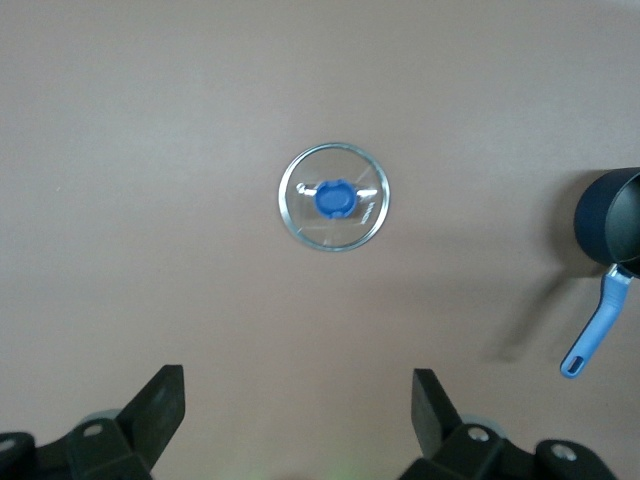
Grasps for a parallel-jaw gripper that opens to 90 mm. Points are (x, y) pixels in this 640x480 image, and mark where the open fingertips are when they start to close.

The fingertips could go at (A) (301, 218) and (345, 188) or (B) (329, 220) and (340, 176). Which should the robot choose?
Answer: B

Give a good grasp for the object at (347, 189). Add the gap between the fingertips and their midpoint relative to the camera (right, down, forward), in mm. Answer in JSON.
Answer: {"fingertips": [[313, 213], [358, 184]], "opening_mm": 81, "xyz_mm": [19, -69, 594]}

